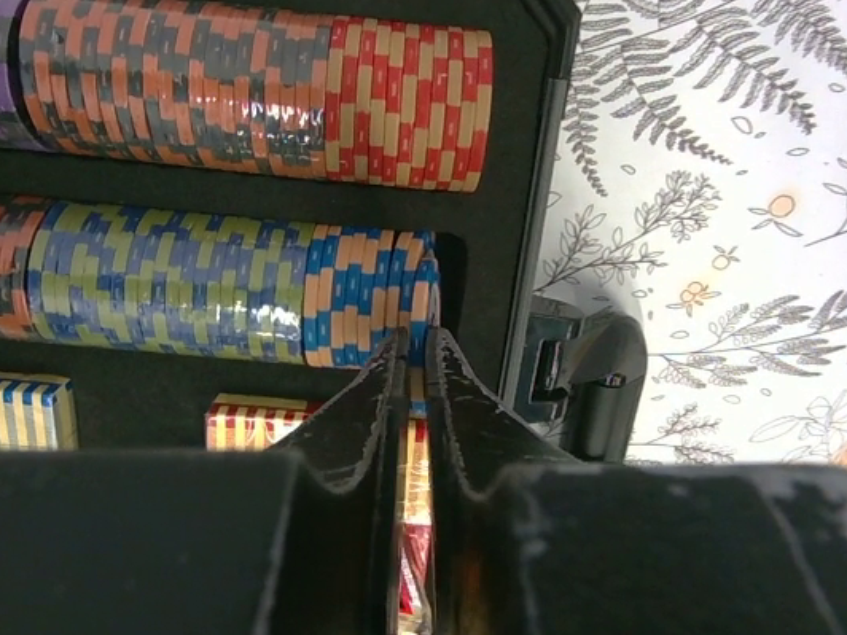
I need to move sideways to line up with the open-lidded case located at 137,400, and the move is 80 millimeters left.
